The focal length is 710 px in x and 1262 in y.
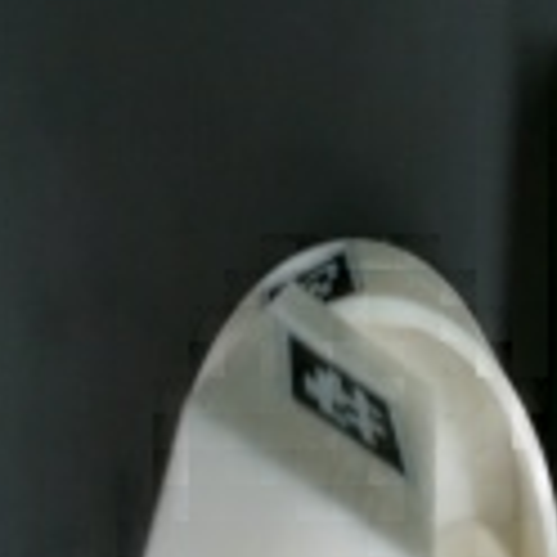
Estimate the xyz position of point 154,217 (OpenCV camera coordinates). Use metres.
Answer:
(-0.031, -0.009, 0.184)

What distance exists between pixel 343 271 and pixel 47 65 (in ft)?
0.251

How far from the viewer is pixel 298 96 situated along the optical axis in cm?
18.1

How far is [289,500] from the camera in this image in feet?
0.294

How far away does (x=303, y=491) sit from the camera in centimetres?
9.0

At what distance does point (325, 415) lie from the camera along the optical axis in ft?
0.354

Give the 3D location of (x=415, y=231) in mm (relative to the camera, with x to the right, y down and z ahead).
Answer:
(36, -7, 187)

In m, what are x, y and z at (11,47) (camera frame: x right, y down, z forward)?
(-0.063, -0.031, 0.177)

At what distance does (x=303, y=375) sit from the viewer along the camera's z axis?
0.114 meters

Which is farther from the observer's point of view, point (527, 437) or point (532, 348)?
point (532, 348)

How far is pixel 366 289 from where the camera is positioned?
16.1 cm

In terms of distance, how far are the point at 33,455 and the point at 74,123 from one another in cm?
5.1

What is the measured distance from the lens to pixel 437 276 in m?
0.185

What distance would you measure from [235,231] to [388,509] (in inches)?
3.75

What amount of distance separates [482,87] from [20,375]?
0.126 meters

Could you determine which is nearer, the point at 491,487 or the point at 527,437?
the point at 527,437

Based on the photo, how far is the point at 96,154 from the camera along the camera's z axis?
0.181 m

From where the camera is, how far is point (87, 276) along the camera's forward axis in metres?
0.186

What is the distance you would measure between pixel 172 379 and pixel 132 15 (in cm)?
5.3

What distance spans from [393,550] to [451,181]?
10.5 centimetres
